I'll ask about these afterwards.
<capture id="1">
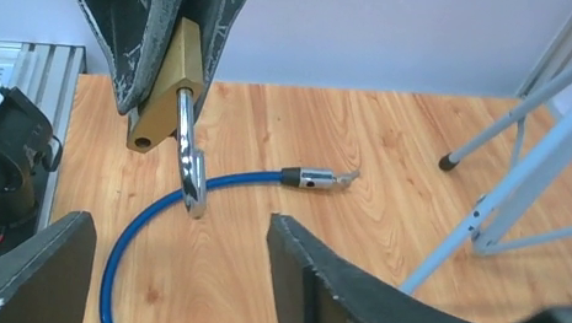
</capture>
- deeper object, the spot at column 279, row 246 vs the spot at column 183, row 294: The spot at column 183, row 294
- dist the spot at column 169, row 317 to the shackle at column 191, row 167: 39.5 cm
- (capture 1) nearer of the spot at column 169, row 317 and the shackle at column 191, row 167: The shackle at column 191, row 167
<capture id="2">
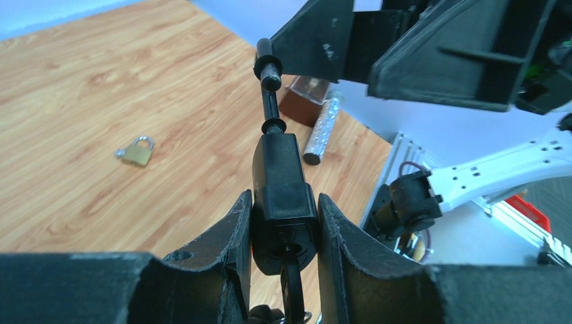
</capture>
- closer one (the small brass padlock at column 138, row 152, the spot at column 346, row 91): The small brass padlock at column 138, row 152
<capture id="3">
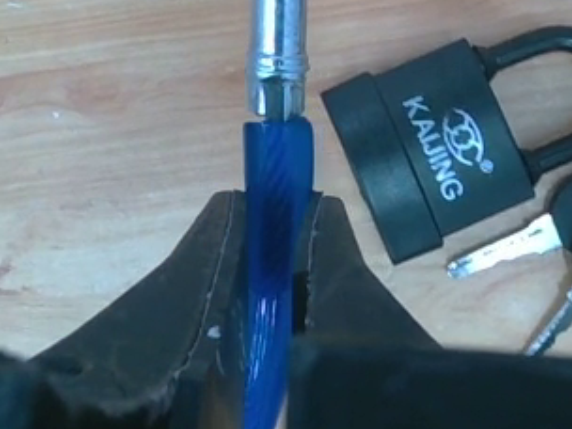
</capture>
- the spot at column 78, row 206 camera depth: 27.6 cm
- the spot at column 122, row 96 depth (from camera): 27.1 cm
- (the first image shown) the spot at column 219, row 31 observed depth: 17.8 cm
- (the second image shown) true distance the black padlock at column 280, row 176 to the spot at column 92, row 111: 50.5 cm
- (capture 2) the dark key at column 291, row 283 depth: 11.4 cm
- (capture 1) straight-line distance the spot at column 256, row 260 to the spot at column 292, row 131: 21.4 cm
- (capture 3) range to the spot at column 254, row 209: 13.2 cm
